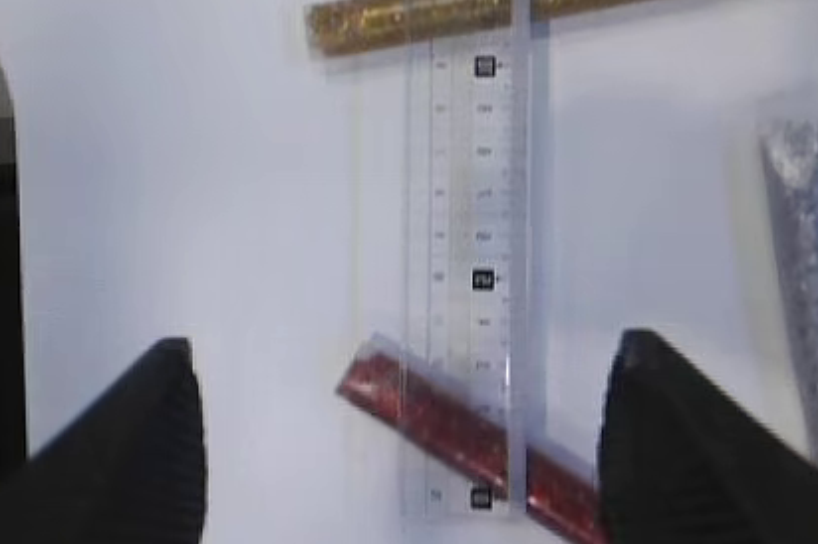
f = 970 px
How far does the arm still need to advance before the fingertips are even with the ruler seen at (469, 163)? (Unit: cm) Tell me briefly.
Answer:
12.2 centimeters forward.
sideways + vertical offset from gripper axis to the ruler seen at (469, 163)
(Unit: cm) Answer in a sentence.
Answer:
The gripper should go 2.0 centimeters right and 3.0 centimeters down.
